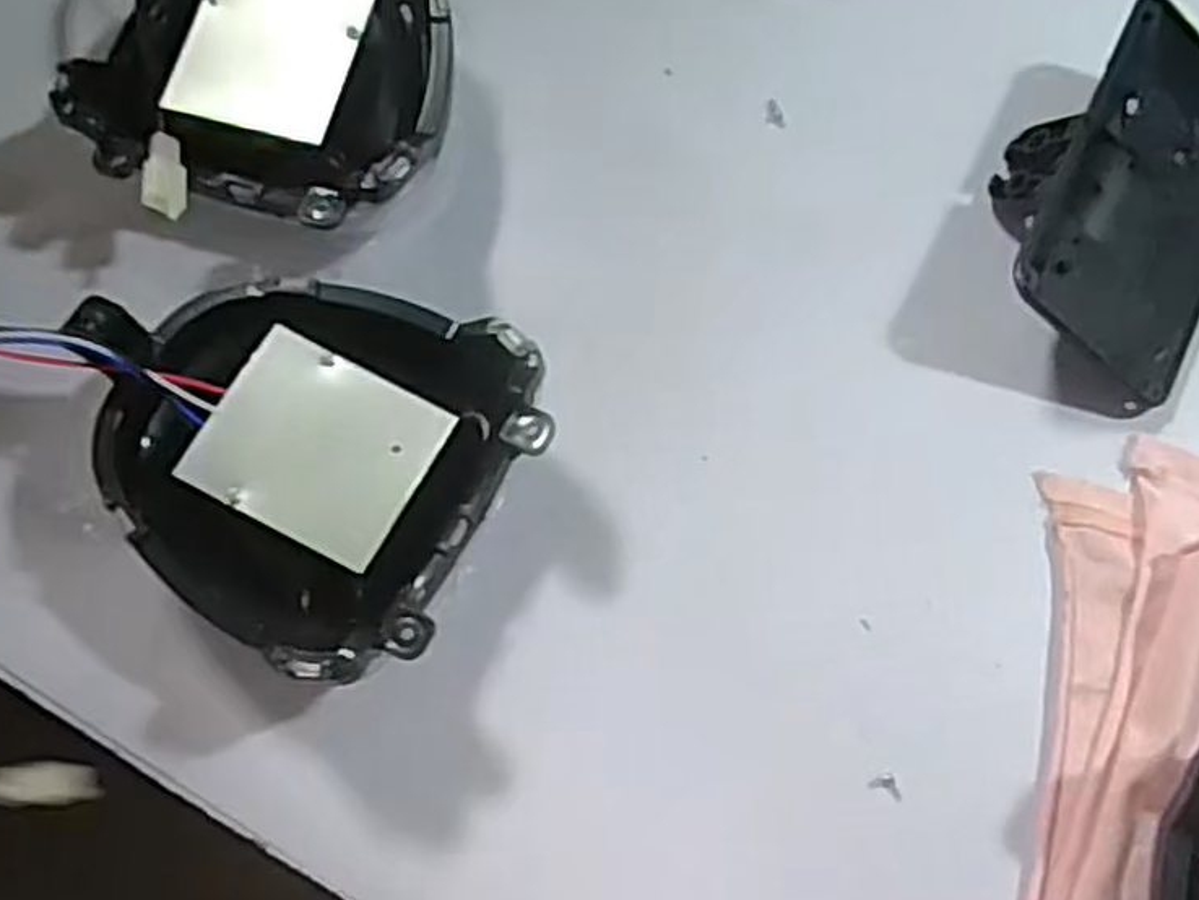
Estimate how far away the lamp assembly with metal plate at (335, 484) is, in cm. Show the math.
Opposite edges: (90, 438), (553, 438)
Actual size ~ 16.2 cm
Apparent size = 553 - 90 = 463 px
Focal length ~ 1070 px
Distance = focal length * actual size / apparent size = 1070 * 16.2 / 463 = 37.4 cm
